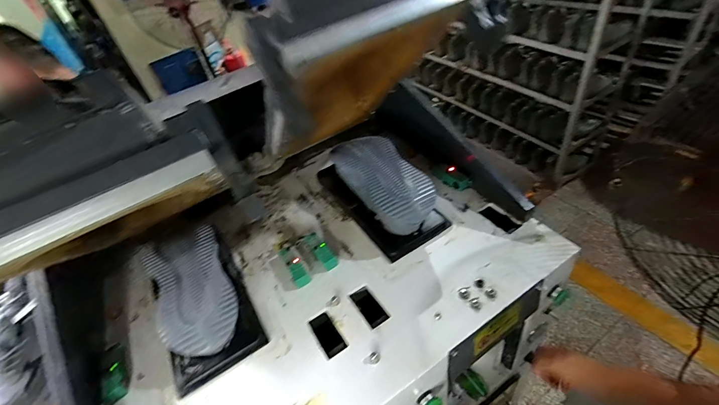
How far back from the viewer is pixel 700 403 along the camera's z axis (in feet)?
1.430

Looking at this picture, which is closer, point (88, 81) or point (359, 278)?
point (88, 81)

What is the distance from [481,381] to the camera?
818 millimetres

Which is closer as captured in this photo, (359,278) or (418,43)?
(418,43)

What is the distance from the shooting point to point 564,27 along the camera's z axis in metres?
1.431

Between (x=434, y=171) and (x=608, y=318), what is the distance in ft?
3.718

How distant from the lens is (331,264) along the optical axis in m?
0.645

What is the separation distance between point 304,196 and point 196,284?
1.056 ft

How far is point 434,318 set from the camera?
0.545 metres

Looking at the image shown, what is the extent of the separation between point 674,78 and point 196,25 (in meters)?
2.872

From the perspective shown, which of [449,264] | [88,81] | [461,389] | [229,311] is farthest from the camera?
[461,389]

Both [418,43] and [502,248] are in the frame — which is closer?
[418,43]

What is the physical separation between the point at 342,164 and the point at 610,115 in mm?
2125

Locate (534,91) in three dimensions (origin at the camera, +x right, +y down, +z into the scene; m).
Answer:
(0.831, -0.528, 1.651)

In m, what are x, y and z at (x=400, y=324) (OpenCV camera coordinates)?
(0.064, 0.192, 0.546)

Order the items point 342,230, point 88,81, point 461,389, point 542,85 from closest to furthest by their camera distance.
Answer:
point 88,81
point 342,230
point 461,389
point 542,85

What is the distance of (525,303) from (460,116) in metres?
1.775

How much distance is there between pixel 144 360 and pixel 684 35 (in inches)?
114.95

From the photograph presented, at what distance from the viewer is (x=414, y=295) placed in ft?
1.906

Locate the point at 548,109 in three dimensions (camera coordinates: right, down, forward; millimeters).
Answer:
(931, -459, 1713)

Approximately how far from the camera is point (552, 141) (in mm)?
1842

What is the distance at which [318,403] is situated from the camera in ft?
1.592

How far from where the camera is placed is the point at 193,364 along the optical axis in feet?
1.765
